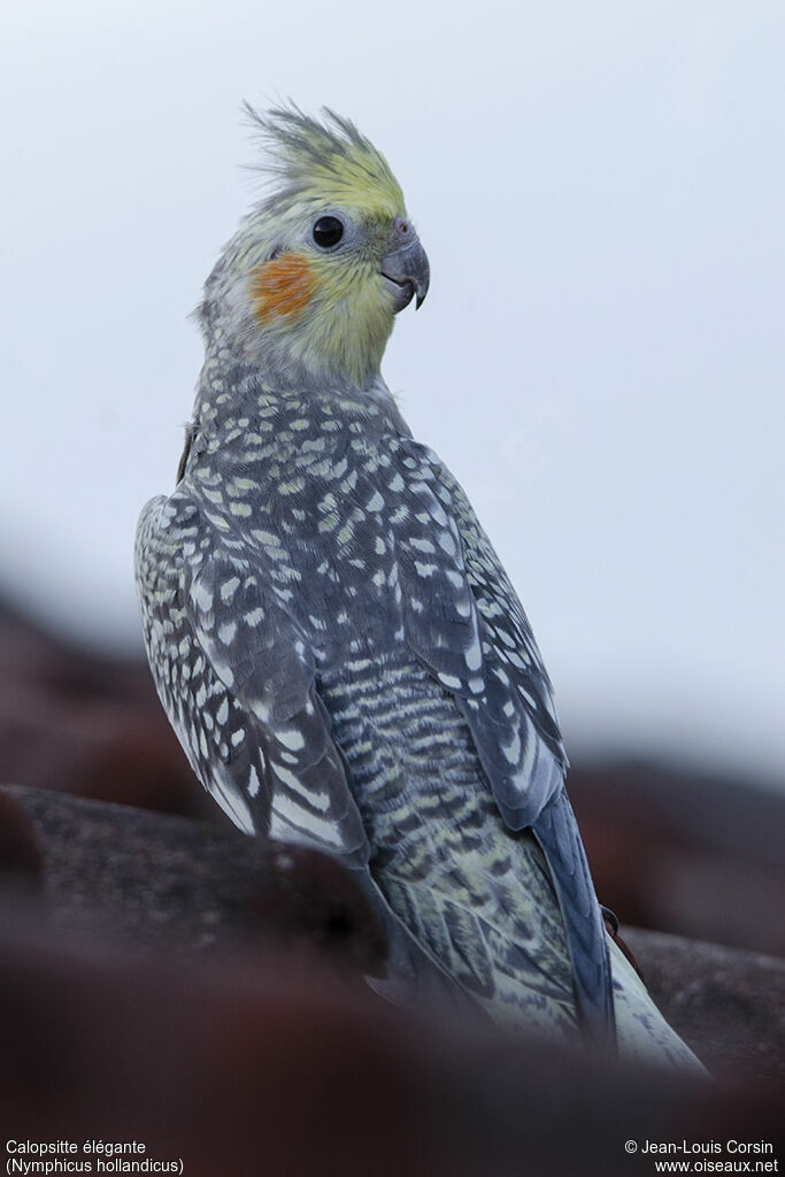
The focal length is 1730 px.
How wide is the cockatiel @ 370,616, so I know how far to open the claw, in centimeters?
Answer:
about 6.5 cm
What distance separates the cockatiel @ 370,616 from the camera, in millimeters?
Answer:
about 306 mm
